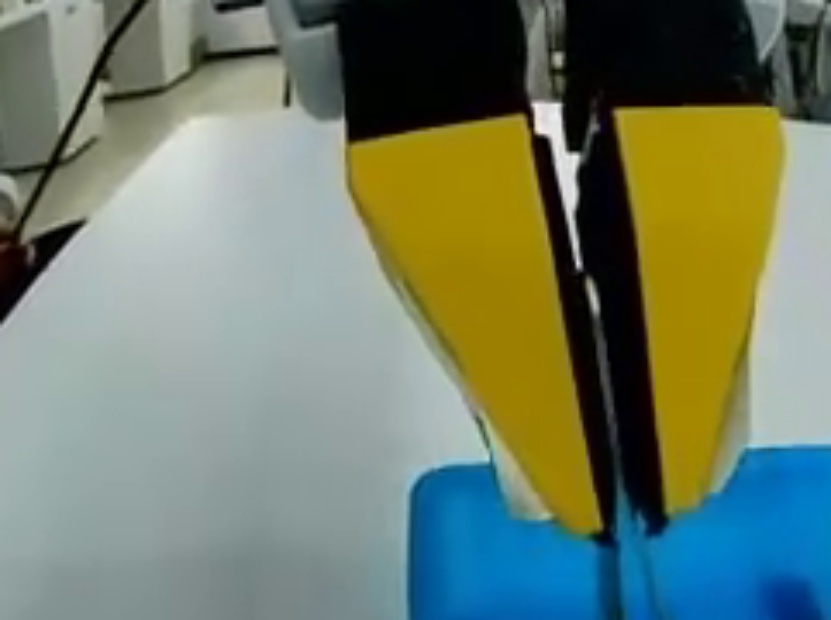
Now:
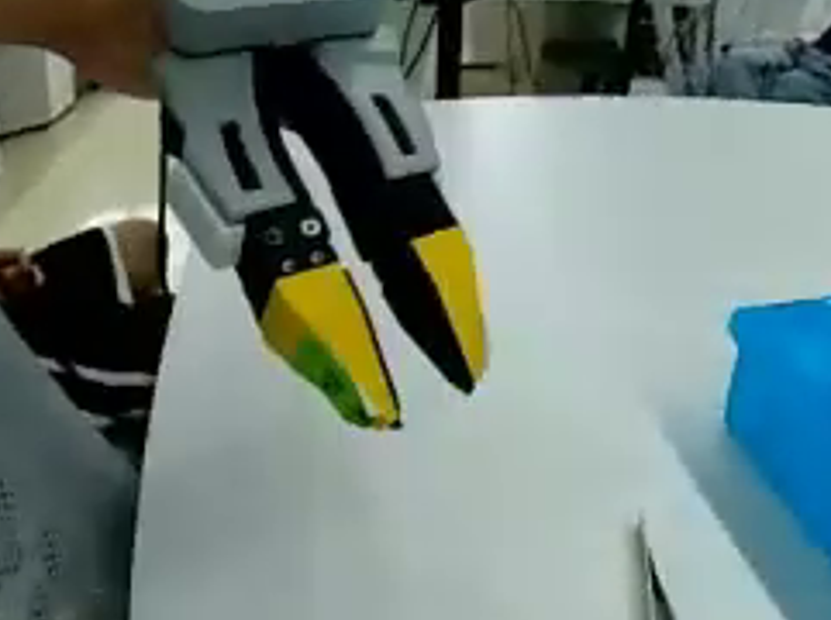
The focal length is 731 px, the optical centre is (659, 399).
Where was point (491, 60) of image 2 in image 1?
hidden
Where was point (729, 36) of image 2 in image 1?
out of view
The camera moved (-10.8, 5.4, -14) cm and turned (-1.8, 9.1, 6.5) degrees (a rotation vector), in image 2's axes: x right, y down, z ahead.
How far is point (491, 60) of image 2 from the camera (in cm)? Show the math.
Same point in image 1: hidden, so can't triangulate
Estimated depth ~ 283.2 cm
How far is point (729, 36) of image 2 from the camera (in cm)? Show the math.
Same point in image 1: out of view, so can't triangulate
Estimated depth ~ 231.3 cm
